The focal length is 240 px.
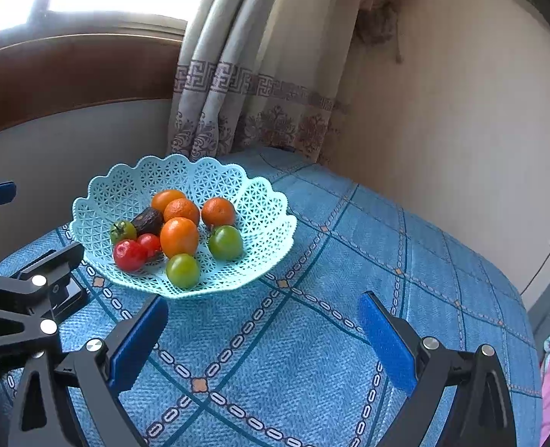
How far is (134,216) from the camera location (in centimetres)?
23.7

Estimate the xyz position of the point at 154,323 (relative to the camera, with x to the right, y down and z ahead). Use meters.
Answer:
(-0.051, 0.043, 0.085)

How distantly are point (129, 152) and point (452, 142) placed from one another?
122.7 cm

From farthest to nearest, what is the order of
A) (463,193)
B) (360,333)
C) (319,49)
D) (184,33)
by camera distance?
(463,193) → (319,49) → (184,33) → (360,333)

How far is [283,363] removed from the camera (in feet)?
0.529

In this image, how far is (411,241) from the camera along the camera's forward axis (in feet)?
1.255

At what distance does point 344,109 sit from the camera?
1.013 meters

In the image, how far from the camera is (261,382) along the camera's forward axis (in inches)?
5.68

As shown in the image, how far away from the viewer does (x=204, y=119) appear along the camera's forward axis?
32.7cm

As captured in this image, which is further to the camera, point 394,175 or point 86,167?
point 394,175

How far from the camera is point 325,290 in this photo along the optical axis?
9.37 inches

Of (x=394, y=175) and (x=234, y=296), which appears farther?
(x=394, y=175)

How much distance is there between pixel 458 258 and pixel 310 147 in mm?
607

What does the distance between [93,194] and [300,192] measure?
312mm

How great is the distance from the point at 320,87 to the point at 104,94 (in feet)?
2.056

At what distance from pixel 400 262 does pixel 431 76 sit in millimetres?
1034

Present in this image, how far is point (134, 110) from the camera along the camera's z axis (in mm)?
307

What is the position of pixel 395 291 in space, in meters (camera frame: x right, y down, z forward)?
(0.158, 0.087, 0.267)

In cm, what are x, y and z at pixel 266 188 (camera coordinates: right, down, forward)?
(-0.9, -4.1, 27.5)

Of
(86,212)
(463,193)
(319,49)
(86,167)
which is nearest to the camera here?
(86,212)

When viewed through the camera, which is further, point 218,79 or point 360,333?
point 218,79

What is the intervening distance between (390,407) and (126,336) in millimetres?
211

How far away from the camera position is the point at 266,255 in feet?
0.709
